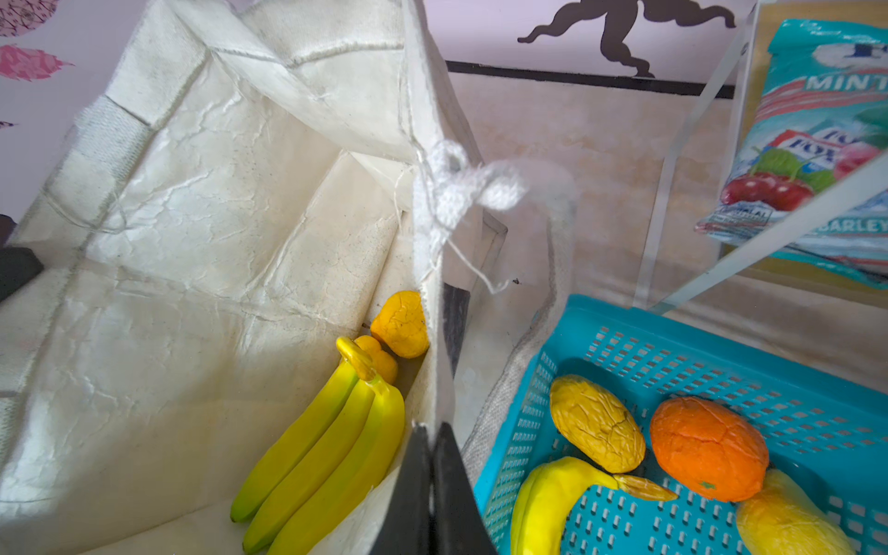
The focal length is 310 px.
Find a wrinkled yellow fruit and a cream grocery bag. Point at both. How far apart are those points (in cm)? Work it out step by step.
Wrinkled yellow fruit: pixel (590, 415), depth: about 26.4 cm
Cream grocery bag: pixel (232, 218), depth: about 24.9 cm
Gap in the image plane: about 33.1 cm
Depth gap = 26.4 - 24.9 = 1.5 cm
Total distance = sqrt(gap in the image plane^2 + depth gap^2) = sqrt(33.1^2 + 1.5^2) = 33.1 cm
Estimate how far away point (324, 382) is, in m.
0.34
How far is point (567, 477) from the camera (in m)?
0.25
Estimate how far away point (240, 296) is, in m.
0.28
